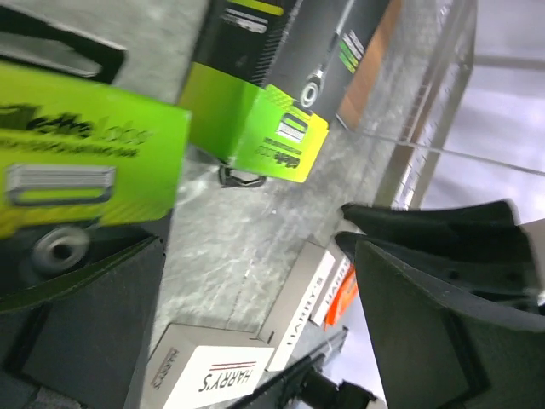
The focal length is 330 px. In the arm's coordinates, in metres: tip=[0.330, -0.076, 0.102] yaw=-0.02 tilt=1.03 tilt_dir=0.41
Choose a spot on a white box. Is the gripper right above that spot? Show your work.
White box: at (281, 331)
Where the gripper would land: (194, 219)
Offset right in the picture: about 0.144 m
Offset up in the picture: about -0.248 m
Picture right, in the arm's axes = (cos(yaw), sin(yaw)) = (cos(-0.02), sin(-0.02)) = (1.000, -0.020)
Picture up, in the arm's axes = (-sin(yaw), cos(yaw)) = (0.020, 1.000)
Move = offset right * picture right + offset up * picture up = 0.144 * (1.000, -0.020) + (-0.248) * (0.020, 1.000) = (0.139, -0.251) m
Goal = tip + move = (0.330, -0.076) + (0.139, -0.251) = (0.469, -0.327) m
Length of the move = sqrt(0.139^2 + (-0.251)^2) = 0.287 m
Lined up (within 0.02 m)? 0.287 >= 0.02, so no
